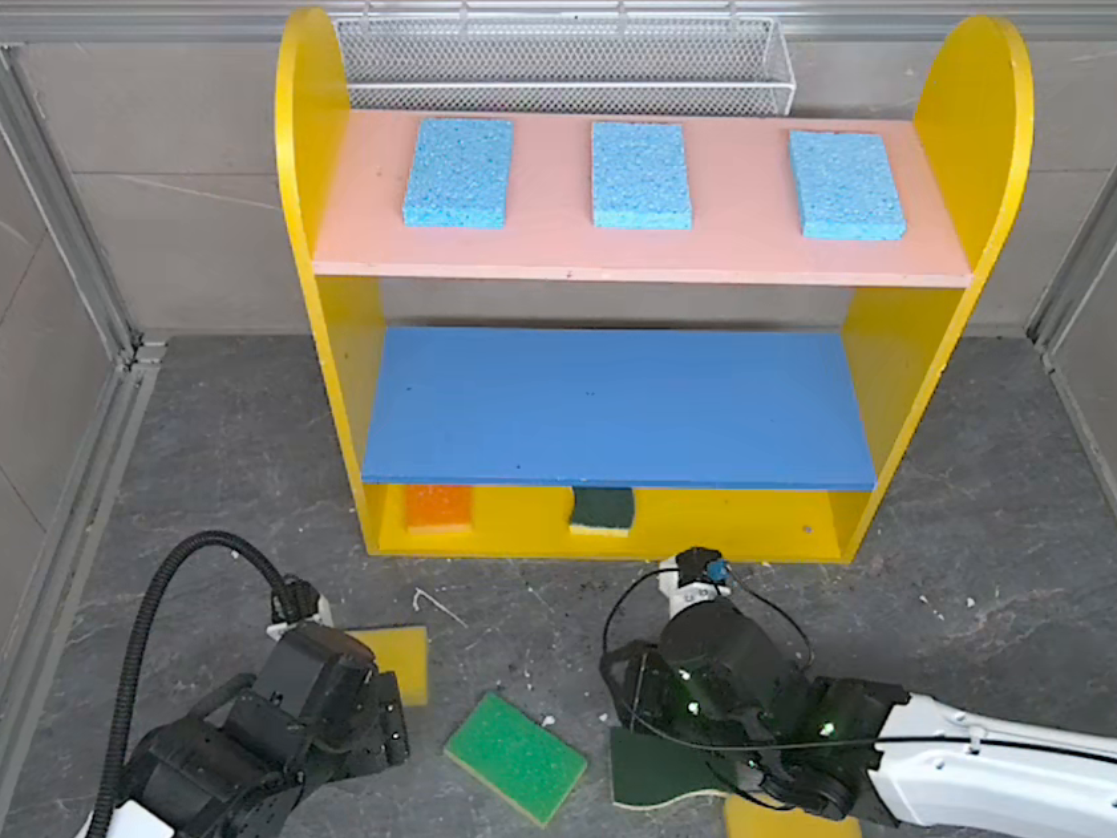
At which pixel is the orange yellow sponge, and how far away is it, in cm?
(432, 506), 104.3 cm
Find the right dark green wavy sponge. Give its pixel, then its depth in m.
(594, 505), 1.029 m
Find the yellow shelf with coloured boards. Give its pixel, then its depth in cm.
(732, 326), 126.5 cm
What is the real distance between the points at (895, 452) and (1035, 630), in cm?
27.8
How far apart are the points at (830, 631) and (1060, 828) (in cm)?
45.9
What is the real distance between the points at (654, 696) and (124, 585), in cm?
59.0
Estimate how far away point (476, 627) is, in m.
0.973
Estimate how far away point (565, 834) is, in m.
0.849
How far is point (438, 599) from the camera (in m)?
0.997
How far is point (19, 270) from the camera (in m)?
1.056
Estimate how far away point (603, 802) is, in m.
0.864
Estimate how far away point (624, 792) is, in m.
0.854
